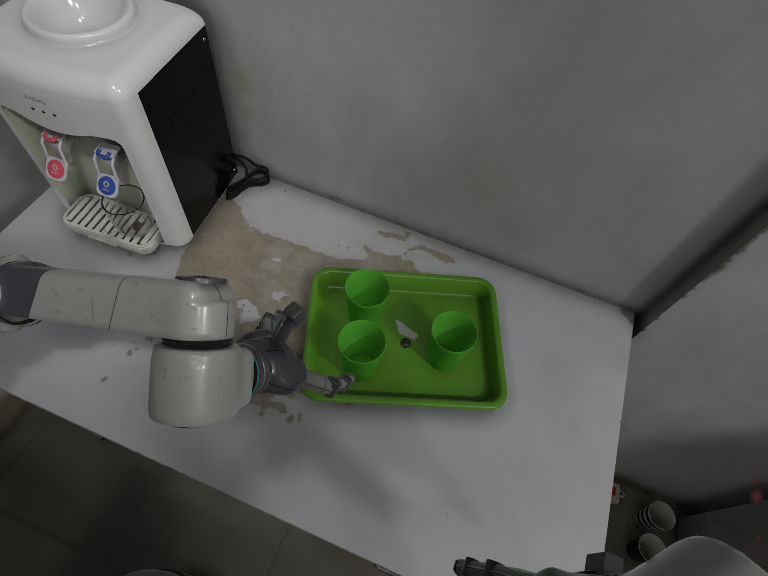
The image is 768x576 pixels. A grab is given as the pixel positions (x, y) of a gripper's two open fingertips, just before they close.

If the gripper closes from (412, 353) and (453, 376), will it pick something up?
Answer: No

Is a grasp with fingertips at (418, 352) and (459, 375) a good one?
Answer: No

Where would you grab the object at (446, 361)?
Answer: [[421, 340], [468, 366]]

